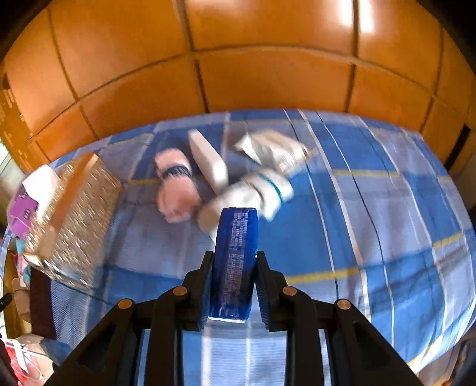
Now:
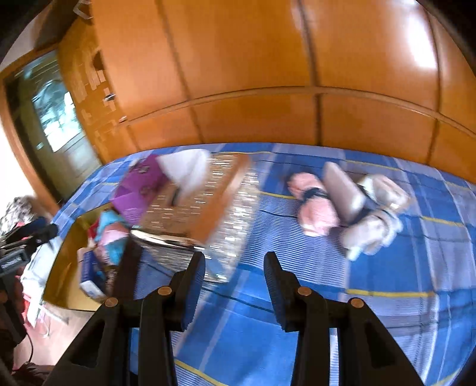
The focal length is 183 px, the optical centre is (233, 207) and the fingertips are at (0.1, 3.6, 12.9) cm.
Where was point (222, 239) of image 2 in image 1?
[70, 248]
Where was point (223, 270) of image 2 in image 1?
[83, 276]
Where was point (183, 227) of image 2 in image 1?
[36, 247]
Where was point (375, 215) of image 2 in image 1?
[245, 181]
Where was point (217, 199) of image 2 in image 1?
[56, 213]
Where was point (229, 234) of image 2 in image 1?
[75, 241]
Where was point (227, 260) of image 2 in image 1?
[82, 266]
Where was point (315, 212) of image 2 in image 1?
[167, 195]
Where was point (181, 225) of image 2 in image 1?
[35, 245]
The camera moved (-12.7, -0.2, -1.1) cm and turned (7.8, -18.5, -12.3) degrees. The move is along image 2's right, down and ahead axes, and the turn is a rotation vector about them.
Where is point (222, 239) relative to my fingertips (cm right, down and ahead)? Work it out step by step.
In image 1: (70, 248)
Lens distortion: too large to triangulate
Estimated depth ≈ 19.3 cm
Right of the camera = (x − centre x) × depth ÷ focal length = (222 − 233) × 19.3 ÷ 183 = -1.2 cm
Down from the camera = (y − centre y) × depth ÷ focal length = (239 − 207) × 19.3 ÷ 183 = 3.4 cm
Offset = (right, down, depth) − fingertips = (-1.2, 3.4, 19.3) − (0.1, 3.6, 12.9) = (-1.3, -0.2, 6.4) cm
Would the fingertips close on that exact spot? no
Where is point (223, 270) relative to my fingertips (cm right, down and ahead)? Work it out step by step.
In image 1: (83, 276)
Lens distortion: too large to triangulate
Estimated depth ≈ 20.0 cm
Right of the camera ≈ -1.1 cm
Down from the camera ≈ 7.1 cm
Offset = (right, down, depth) − fingertips = (-1.1, 7.1, 20.0) − (0.1, 3.6, 12.9) = (-1.2, 3.5, 7.1) cm
Would the fingertips close on that exact spot? no
